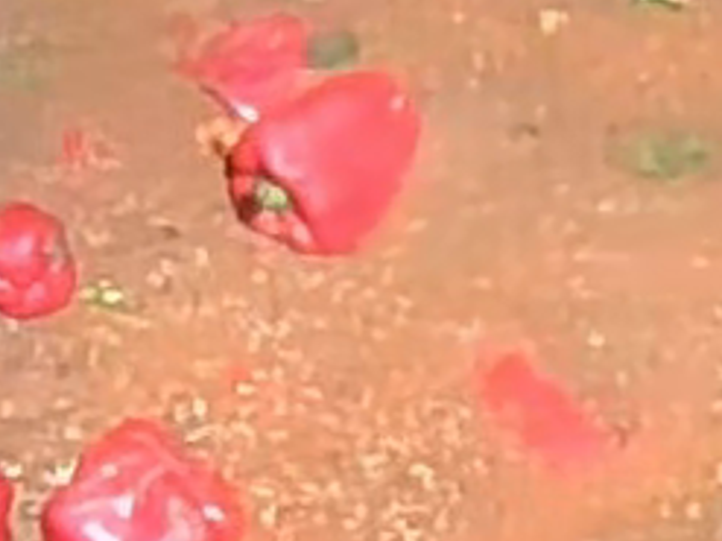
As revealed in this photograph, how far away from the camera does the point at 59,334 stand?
55.64 inches

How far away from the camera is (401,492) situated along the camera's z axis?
133.9cm

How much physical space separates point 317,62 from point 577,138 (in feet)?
0.678

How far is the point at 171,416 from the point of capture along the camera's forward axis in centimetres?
136.7

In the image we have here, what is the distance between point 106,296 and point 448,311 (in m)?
0.237

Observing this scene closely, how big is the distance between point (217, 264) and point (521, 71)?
0.927ft

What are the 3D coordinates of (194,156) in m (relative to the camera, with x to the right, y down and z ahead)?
(-0.122, -0.083, 1.500)

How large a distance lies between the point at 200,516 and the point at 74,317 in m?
0.222

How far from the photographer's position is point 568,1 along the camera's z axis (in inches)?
61.91

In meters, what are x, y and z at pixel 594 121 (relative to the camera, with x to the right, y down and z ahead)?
(0.173, -0.110, 1.514)

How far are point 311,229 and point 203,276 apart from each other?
83mm

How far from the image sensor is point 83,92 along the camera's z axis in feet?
5.024

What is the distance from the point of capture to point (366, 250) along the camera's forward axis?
56.77 inches

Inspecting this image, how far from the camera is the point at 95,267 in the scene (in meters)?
1.439

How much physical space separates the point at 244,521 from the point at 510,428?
194mm

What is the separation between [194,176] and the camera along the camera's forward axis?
4.904 ft

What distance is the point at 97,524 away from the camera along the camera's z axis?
126.2 centimetres

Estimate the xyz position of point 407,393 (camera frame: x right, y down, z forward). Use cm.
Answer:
(3.1, 8.2, 138.1)
